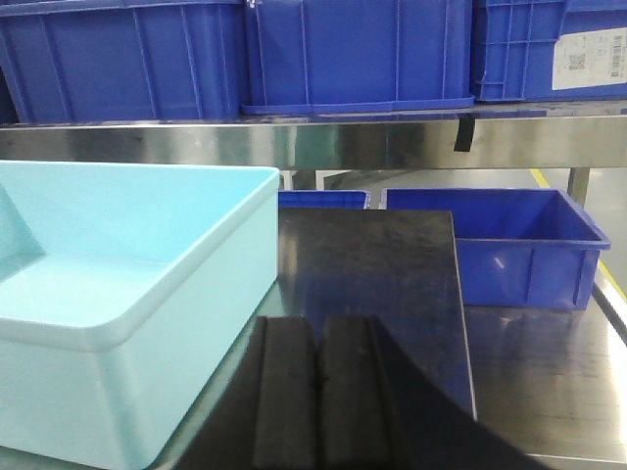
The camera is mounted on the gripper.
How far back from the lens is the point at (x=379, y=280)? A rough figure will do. Around 0.43 m.
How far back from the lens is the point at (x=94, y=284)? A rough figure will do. Around 0.44 m.
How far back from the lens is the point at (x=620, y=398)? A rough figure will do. Around 0.83 m.
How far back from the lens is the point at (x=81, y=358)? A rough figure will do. Around 0.22 m.
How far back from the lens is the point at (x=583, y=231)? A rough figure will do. Around 1.06 m.
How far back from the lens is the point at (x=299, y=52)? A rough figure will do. Around 0.73 m.
